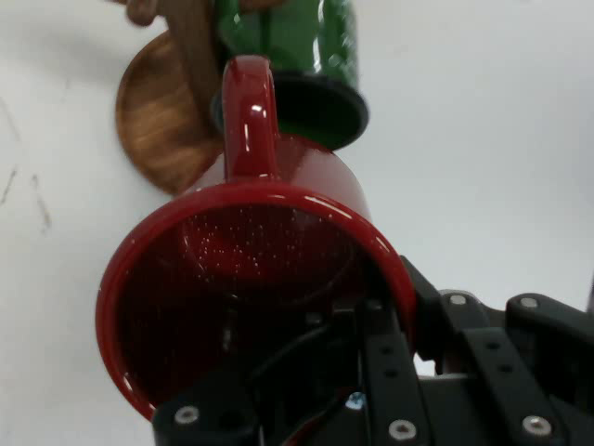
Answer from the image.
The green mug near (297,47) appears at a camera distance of 27.3 cm.
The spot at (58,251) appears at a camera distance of 38.2 cm.
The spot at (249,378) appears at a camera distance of 12.3 cm.
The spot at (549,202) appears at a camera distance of 41.3 cm.
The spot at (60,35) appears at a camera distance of 41.9 cm.
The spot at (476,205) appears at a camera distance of 40.8 cm.
